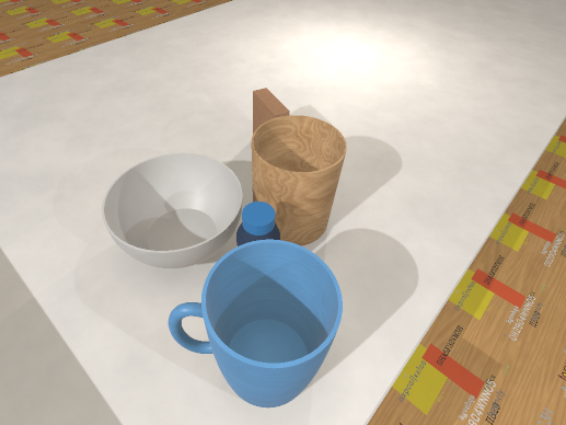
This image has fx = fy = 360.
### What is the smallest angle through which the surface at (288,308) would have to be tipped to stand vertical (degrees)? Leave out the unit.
7

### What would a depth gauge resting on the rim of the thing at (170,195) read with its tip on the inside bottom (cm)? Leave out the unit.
6

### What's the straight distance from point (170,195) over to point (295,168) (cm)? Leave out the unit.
16

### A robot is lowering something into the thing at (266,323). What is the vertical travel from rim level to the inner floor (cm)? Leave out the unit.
11

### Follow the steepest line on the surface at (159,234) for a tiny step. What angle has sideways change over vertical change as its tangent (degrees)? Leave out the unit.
90

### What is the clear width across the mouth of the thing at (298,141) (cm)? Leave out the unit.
9

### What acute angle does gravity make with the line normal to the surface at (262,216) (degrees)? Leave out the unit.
0

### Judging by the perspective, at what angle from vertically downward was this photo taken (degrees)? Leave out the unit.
42

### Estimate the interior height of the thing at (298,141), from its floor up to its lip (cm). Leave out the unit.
11

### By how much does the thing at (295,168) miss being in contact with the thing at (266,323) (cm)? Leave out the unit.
8

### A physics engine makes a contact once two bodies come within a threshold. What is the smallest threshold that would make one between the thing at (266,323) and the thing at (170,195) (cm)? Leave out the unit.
5

